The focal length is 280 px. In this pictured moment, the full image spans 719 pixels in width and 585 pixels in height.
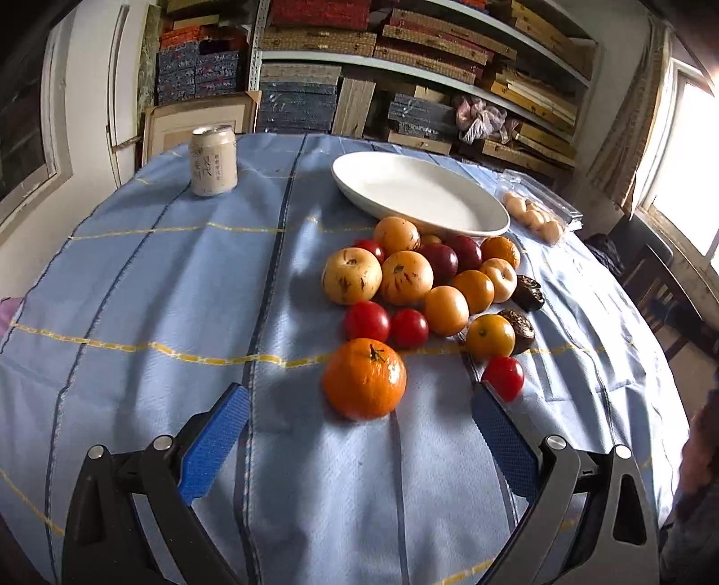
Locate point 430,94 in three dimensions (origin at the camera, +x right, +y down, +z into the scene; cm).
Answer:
(37.4, -112.9, 112.1)

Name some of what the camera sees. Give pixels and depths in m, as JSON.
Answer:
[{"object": "pale drink can", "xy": [212, 161], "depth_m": 0.267}, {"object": "red tomato", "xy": [503, 377], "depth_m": 0.161}, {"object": "white plate", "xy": [472, 223], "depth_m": 0.356}, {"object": "big orange mandarin", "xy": [364, 379], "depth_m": 0.134}]

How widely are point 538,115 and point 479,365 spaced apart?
5.531 feet

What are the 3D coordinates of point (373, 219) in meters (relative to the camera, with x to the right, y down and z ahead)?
(0.015, -0.103, 0.316)

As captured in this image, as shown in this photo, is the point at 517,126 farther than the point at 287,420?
Yes

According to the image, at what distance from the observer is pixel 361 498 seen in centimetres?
12.0

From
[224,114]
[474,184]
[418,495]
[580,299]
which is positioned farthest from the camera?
[224,114]

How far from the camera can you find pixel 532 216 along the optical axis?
1.333 ft

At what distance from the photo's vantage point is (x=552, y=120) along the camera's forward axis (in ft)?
3.431

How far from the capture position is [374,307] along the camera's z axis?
0.181 metres

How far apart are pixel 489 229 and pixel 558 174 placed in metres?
1.574

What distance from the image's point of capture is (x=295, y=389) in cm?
15.7

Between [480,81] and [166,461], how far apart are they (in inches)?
66.83

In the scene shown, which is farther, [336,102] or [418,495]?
[336,102]

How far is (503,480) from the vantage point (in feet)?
0.437

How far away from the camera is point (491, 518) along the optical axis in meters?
0.115

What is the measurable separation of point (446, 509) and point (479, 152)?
1557 mm

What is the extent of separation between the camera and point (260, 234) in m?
0.263
